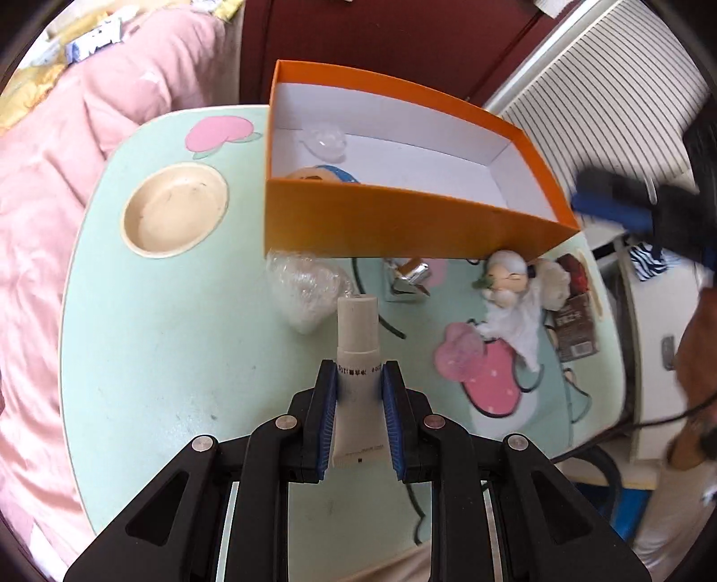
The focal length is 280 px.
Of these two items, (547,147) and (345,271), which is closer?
(345,271)

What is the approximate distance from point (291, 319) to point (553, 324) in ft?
0.750

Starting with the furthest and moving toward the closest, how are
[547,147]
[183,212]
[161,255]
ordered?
1. [547,147]
2. [183,212]
3. [161,255]

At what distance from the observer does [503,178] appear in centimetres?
23.7

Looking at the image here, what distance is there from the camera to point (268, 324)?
14.2cm

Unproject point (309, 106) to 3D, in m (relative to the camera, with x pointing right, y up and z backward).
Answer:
(-0.036, 0.152, -0.176)

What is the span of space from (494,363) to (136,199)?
0.281m

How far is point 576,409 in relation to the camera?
0.190 metres

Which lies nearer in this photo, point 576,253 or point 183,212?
point 183,212

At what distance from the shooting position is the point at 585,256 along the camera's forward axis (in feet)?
0.938

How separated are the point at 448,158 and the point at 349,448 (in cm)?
26.1

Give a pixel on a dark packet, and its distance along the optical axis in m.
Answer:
(576, 331), 0.183 m

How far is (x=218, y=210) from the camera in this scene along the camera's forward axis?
0.155 m

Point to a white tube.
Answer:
[359, 349]

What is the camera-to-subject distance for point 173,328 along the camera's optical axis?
0.410 feet

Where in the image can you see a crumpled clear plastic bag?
[309,287]

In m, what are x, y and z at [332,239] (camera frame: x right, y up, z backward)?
(-0.012, 0.032, -0.141)

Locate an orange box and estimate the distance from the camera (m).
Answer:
(395,220), 0.130 m

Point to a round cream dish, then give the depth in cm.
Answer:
[175, 211], 15.4 cm

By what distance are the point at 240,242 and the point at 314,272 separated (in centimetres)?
6.4

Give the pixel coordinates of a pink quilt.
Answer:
(67, 157)

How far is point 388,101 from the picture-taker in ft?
0.584

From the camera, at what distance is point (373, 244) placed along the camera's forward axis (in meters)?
0.154
